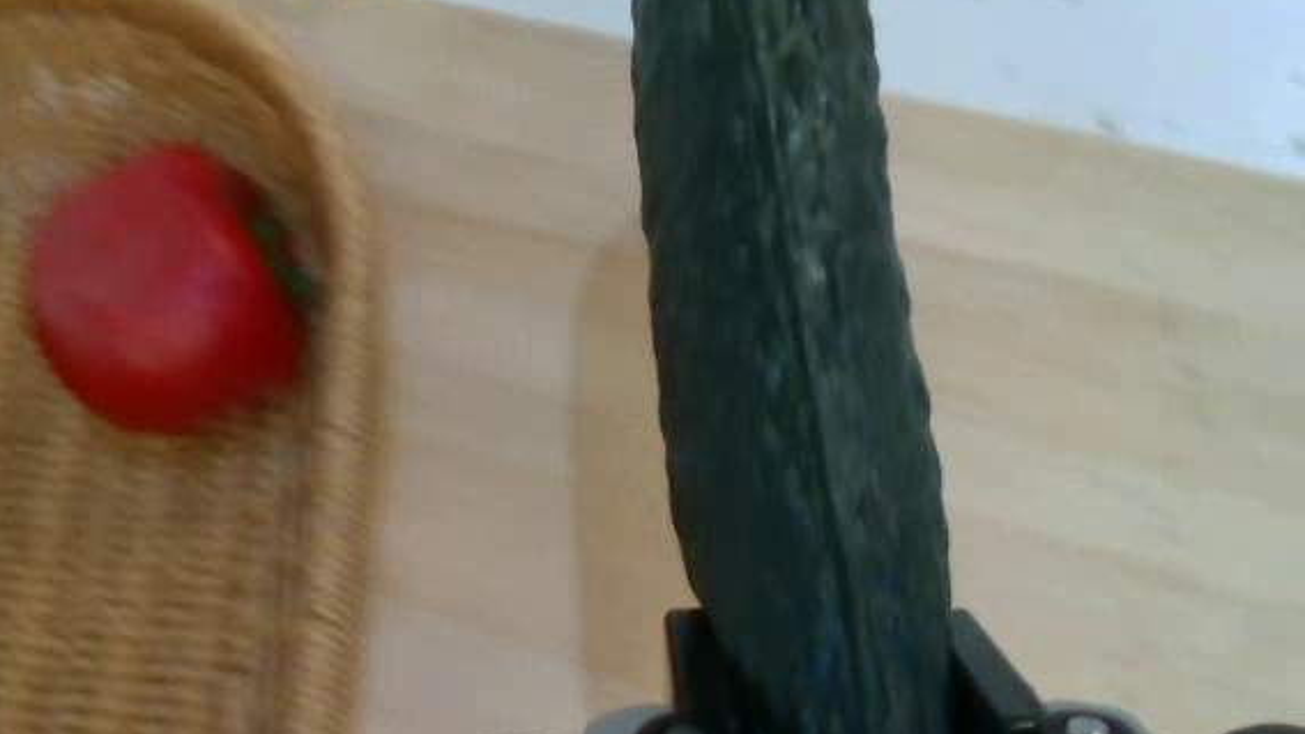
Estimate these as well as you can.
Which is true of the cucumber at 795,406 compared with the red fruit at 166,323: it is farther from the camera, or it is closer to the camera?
Closer
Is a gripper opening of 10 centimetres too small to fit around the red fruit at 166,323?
No
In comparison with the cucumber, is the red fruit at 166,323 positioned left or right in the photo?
Left
